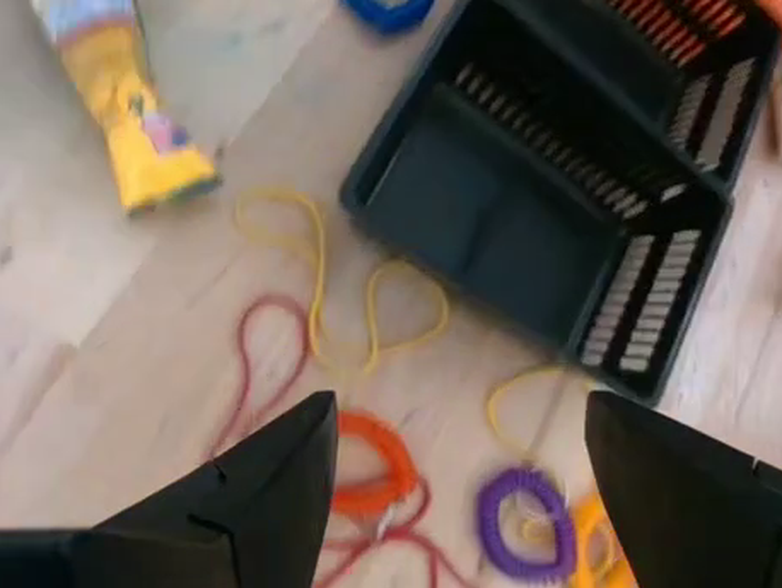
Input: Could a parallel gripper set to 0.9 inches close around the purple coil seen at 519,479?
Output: no
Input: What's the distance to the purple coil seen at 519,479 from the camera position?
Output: around 9.9 inches
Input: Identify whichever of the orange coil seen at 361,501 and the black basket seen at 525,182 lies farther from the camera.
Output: the black basket
